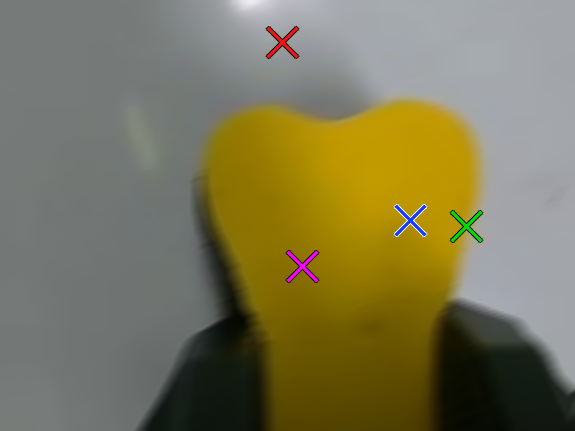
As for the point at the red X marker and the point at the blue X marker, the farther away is the point at the red X marker.
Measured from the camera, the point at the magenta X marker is 0.089 m away.
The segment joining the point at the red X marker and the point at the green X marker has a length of 0.051 m.
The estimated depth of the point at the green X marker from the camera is 0.094 m.
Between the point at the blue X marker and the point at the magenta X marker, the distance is 0.014 m.
